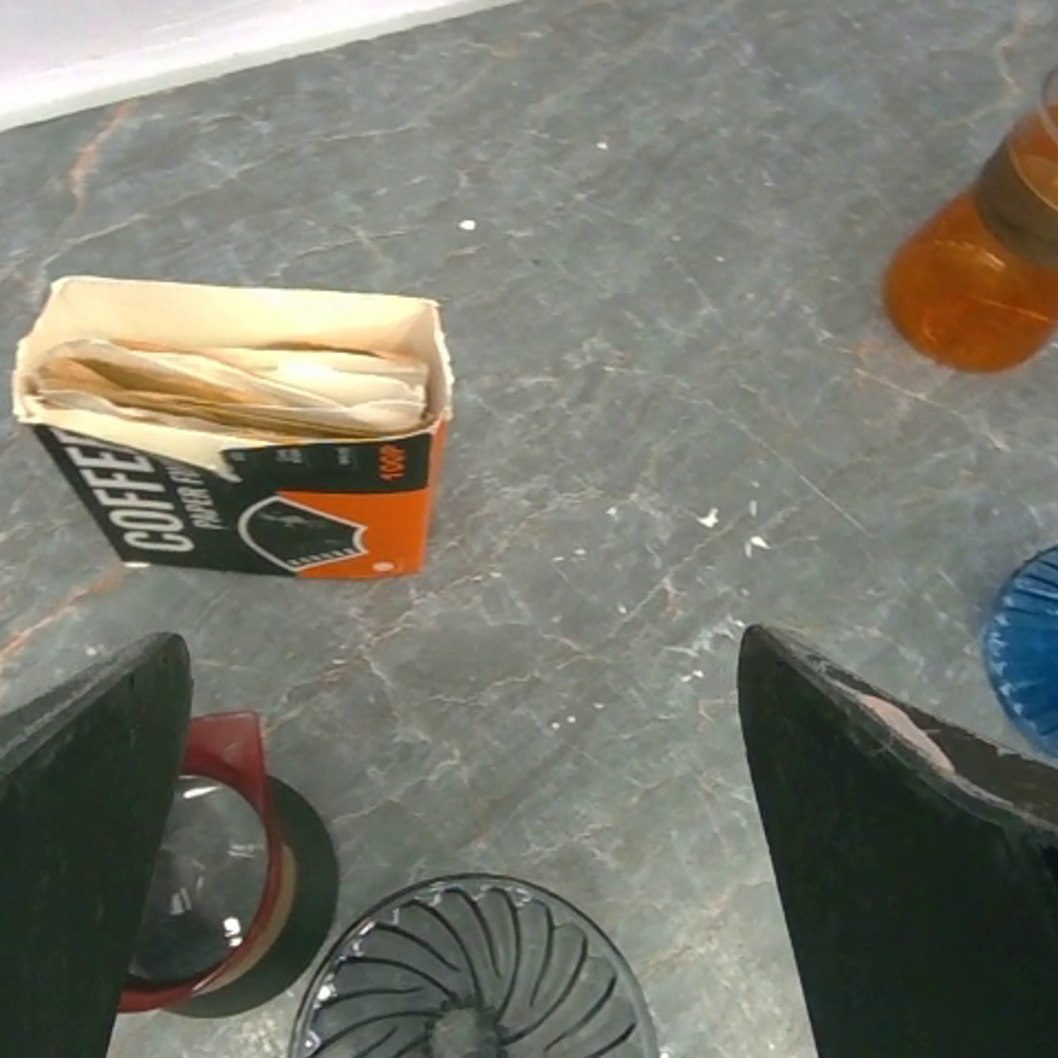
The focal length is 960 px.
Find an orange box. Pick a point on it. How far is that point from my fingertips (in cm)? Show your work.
Where the fingertips would meet: at (458, 651), depth ≈ 14.9 cm
Orange box: at (309, 508), depth ≈ 35.5 cm
Ahead = object depth - fingertip depth = 35.5 - 14.9 = 20.6 cm
Right of the fingertips ≈ -5.8 cm
Down from the fingertips ≈ -2.7 cm
Total distance = sqrt(ahead^2 + right^2 + down^2) = sqrt(20.6^2 + (-5.8)^2 + (-2.7)^2) = 21.6 cm
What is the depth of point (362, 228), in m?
0.503
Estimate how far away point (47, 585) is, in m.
0.415
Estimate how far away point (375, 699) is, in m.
0.404
